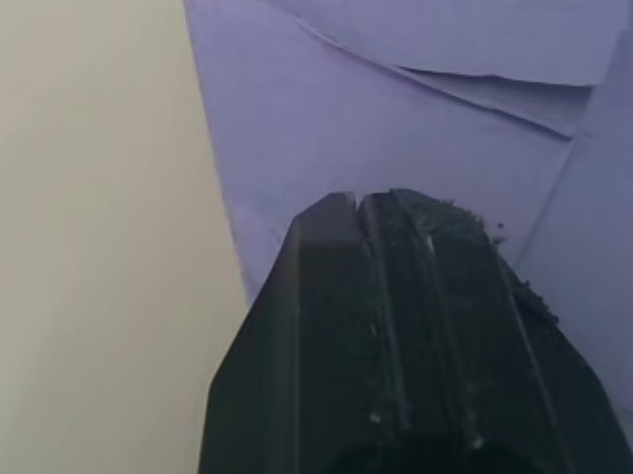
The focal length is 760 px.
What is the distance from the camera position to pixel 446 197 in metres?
0.10

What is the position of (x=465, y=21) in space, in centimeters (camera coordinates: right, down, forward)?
(2.3, -3.3, 11.2)

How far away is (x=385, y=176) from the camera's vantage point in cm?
10.3

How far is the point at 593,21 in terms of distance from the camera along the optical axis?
10.7 centimetres

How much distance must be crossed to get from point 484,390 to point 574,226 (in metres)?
0.04

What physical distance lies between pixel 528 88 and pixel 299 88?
34mm

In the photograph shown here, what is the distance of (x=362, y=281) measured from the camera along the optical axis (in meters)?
0.07

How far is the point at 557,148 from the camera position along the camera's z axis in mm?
100

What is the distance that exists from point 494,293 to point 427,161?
0.04m

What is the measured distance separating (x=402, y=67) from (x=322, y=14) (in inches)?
0.71

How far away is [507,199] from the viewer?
0.324 feet

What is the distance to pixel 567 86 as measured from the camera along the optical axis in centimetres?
10.3

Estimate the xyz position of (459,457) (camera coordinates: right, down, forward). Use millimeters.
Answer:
(11, 16, 58)

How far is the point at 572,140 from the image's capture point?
100 mm

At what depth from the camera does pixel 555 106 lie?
0.10 meters

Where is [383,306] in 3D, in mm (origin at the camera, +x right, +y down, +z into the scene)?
(6, 6, 66)
